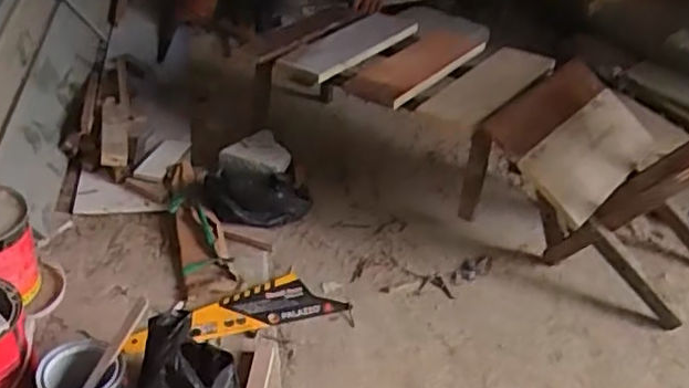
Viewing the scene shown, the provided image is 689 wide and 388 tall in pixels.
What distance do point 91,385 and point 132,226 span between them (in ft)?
1.56

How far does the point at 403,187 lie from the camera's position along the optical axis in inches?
57.96

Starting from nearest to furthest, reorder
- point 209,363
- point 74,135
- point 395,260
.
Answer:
point 209,363 < point 395,260 < point 74,135

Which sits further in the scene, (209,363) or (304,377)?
(304,377)

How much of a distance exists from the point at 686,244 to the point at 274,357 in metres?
0.84

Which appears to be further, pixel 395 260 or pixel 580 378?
pixel 395 260

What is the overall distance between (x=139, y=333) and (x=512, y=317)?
0.61 m

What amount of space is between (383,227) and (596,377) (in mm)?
464

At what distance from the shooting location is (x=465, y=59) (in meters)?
1.44

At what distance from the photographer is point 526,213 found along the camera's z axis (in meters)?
1.41

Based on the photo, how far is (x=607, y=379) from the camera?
1089mm

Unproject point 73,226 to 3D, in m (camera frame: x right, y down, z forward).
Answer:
(-0.501, 0.059, 1.270)

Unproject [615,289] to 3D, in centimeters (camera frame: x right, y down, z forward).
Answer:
(46.4, 16.4, 121.7)

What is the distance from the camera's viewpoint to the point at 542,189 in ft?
3.84

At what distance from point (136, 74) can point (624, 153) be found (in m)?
1.15

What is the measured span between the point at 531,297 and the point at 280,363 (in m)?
0.46

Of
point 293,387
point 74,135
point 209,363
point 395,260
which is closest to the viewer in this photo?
point 209,363

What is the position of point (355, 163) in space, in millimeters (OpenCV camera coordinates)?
(23, -66, 1517)

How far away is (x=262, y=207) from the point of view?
1291 millimetres

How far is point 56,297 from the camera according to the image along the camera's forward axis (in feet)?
3.60

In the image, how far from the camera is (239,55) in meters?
1.78

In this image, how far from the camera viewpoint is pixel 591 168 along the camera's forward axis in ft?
4.06

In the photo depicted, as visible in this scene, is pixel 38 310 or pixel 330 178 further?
pixel 330 178
